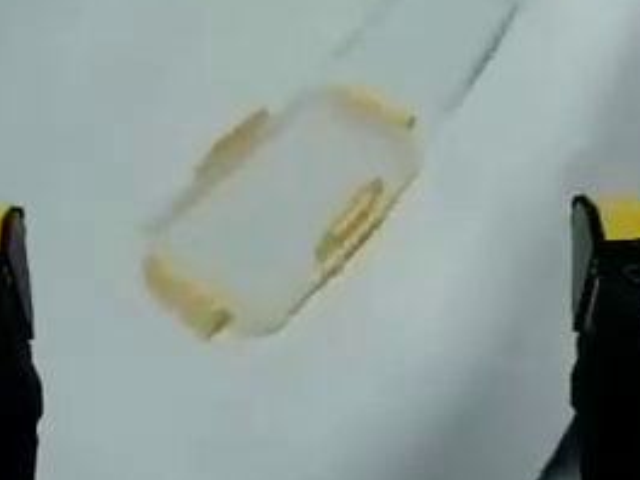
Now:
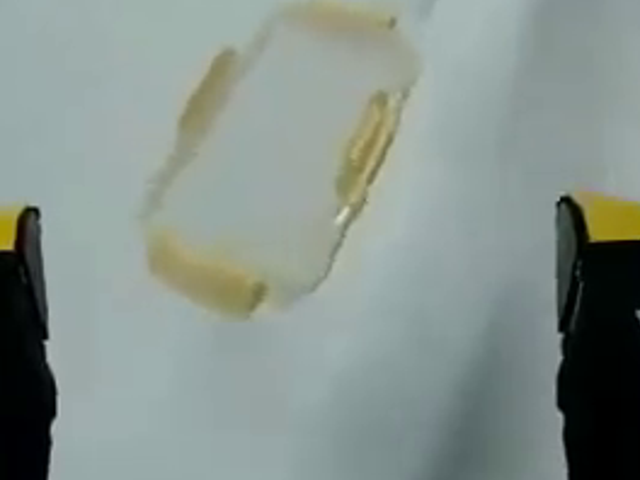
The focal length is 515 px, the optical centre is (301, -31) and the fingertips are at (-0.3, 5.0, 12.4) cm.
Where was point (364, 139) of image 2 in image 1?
[349, 219]
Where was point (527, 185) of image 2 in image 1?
[487, 290]
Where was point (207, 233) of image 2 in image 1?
[196, 262]
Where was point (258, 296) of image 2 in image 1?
[221, 322]
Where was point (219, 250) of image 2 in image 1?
[199, 276]
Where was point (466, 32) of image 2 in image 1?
[474, 145]
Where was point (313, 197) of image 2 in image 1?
[293, 255]
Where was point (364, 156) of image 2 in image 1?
[347, 233]
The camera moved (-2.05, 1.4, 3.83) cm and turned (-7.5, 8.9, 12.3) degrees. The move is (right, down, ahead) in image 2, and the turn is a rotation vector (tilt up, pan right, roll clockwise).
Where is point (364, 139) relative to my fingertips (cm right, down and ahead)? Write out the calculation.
Same point in image 1: (349, 219)
Lens distortion: too large to triangulate
Depth by eye ≈ 24.5 cm
Right of the camera ≈ 3.1 cm
Down from the camera ≈ 8.4 cm
From the fingertips = (right, down, depth) − fingertips = (3.1, 8.4, 24.5) − (-0.3, 5.0, 12.4) = (3.4, 3.4, 12.1) cm
Between the fingers? no
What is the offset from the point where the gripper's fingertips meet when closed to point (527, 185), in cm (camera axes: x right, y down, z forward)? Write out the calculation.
Same point in image 1: (487, 290)
Lens distortion: too large to triangulate
Depth by eye ≈ 24.0 cm
Right of the camera ≈ 12.1 cm
Down from the camera ≈ 11.6 cm
From the fingertips = (right, down, depth) − fingertips = (12.1, 11.6, 24.0) − (-0.3, 5.0, 12.4) = (12.4, 6.6, 11.6) cm
Between the fingers? no
